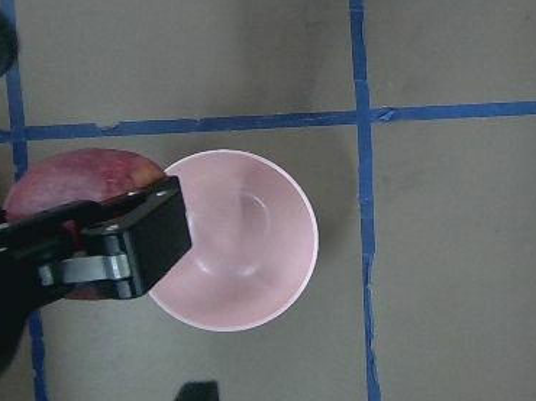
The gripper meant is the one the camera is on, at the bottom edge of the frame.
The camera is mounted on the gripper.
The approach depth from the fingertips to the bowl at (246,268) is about 13 inches.
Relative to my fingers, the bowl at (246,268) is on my left.
